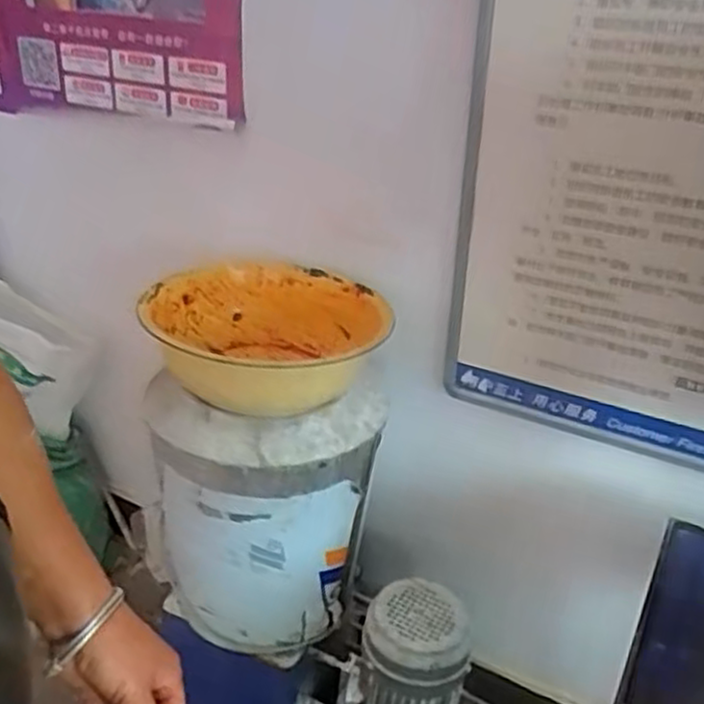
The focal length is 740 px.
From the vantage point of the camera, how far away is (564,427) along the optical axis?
3.559 ft

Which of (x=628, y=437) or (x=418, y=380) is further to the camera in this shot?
(x=418, y=380)

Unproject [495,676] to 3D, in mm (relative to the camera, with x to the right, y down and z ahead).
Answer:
(263, 593, 1346)

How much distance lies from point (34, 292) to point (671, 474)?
1247 millimetres

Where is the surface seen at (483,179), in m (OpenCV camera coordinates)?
(0.181, -0.237, 1.013)

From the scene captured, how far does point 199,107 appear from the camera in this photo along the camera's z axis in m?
1.20

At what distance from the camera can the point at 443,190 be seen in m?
1.09

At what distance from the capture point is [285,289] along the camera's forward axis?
1.17 metres

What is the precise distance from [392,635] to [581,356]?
497mm

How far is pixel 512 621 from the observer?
1323 mm

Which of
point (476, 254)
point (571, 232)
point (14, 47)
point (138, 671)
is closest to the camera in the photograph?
point (138, 671)

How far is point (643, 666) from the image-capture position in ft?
2.44

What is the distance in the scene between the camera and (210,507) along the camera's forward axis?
39.70 inches

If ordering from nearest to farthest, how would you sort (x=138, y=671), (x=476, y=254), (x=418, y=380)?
(x=138, y=671) → (x=476, y=254) → (x=418, y=380)

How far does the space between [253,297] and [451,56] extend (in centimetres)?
46.3

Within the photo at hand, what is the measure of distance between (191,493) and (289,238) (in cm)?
52.4

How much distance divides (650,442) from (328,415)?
451mm

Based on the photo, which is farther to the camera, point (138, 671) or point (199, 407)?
point (199, 407)

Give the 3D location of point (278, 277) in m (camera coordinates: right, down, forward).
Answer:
(-0.118, -0.120, 1.182)

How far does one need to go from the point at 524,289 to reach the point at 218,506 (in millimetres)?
518

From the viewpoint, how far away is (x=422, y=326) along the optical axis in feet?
3.87

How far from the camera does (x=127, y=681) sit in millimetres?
512

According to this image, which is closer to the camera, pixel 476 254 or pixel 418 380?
pixel 476 254
